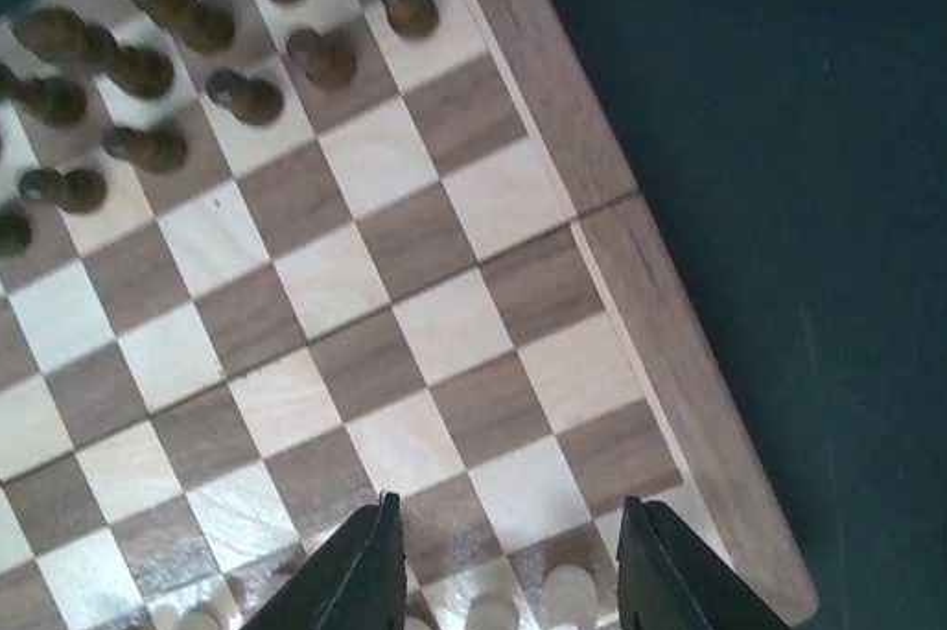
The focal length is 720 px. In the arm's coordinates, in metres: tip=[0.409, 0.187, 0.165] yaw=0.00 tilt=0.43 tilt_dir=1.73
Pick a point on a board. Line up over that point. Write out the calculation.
Board: at (406, 288)
Where the gripper would land: (538, 385)
Error right in the image ≈ -0.042 m
Error up in the image ≈ 0.031 m
Image right, in the arm's axes = (cos(yaw), sin(yaw)) = (cos(0.00), sin(0.00)) = (1.000, 0.000)
Image up, in the arm's axes = (-sin(yaw), cos(yaw)) = (0.000, 1.000)
Move = error right · image right + error up · image up = -0.042 · (1.000, 0.000) + 0.031 · (0.000, 1.000) = (-0.042, 0.031) m
Target = tip + move = (0.409, 0.187) + (-0.042, 0.031) = (0.367, 0.218) m
Distance to move = √((-0.042)² + 0.031²) = 0.052 m
Lined up before moving (within 0.02 m)? 0.052 ≥ 0.02, so no
